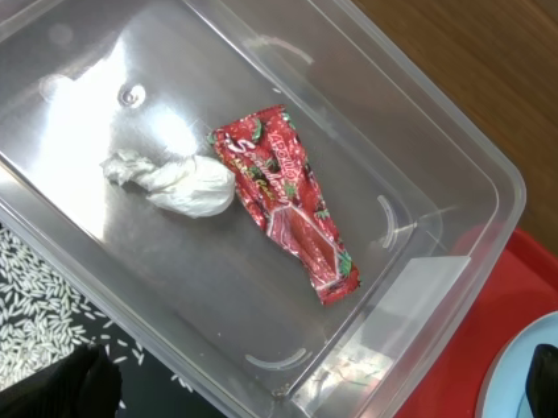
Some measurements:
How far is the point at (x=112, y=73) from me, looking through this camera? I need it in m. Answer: Approximately 0.297 m.
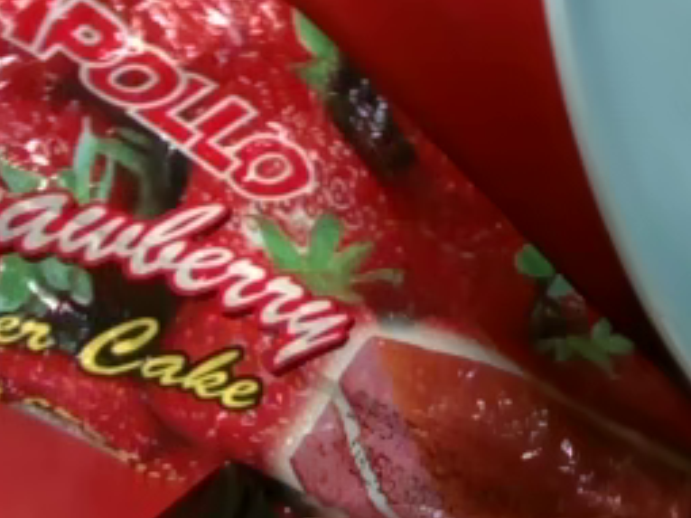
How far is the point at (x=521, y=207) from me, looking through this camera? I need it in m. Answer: Approximately 0.096 m.
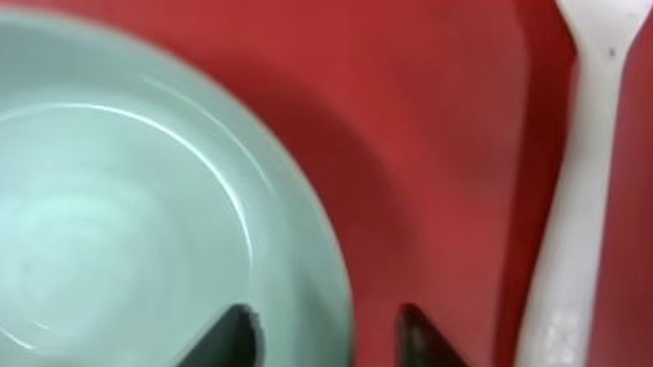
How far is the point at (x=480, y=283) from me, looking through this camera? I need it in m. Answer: Approximately 0.156 m.
